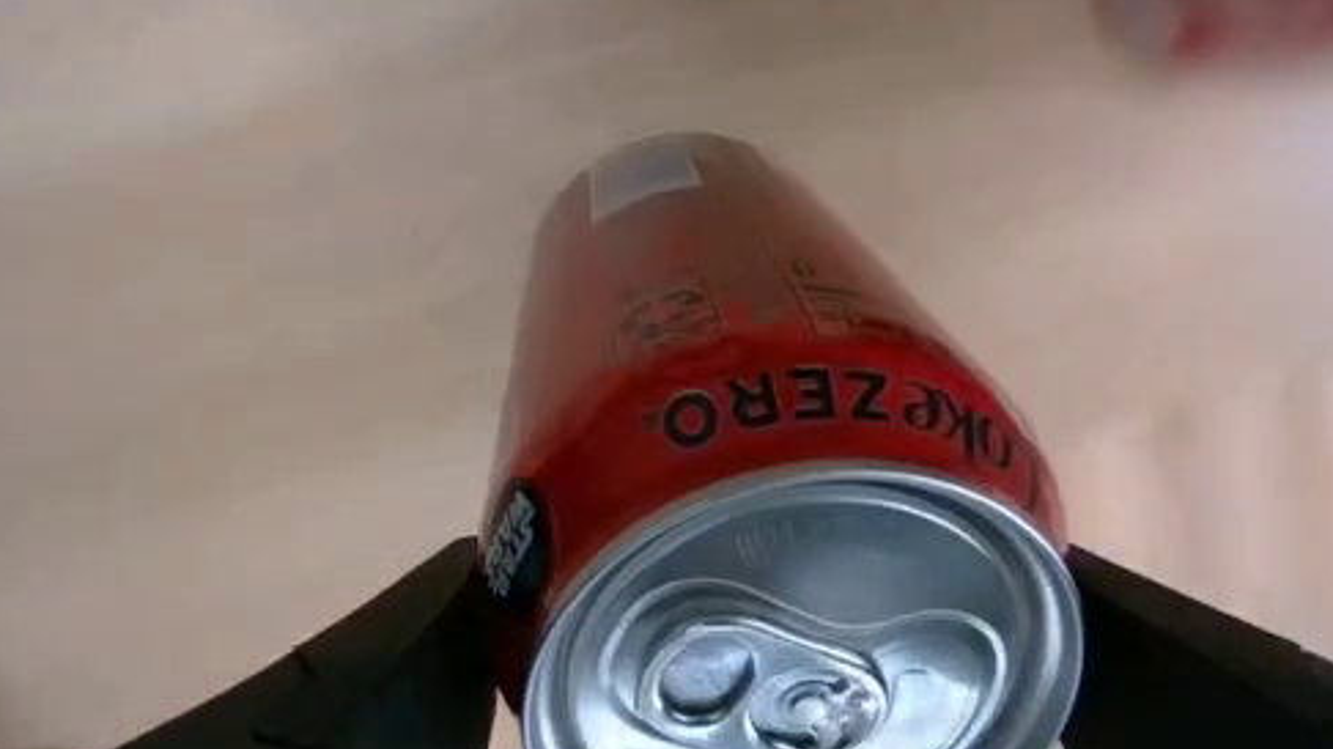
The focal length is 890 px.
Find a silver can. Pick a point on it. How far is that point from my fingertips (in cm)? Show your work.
Where the fingertips would meet: pixel (786, 578), depth ~ 10.9 cm
Silver can: pixel (805, 679), depth ~ 8.7 cm
Forward = object depth - fingertip depth = 8.7 - 10.9 = -2.2 cm
Right of the fingertips ~ 0.0 cm
Down from the fingertips ~ 0.6 cm
Distance = sqrt(forward**2 + right**2 + down**2) = sqrt((-2.2)**2 + 0.0**2 + 0.6**2) = 2.3 cm
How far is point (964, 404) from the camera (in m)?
0.084
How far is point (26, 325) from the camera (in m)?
0.210
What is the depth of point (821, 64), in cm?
20.3
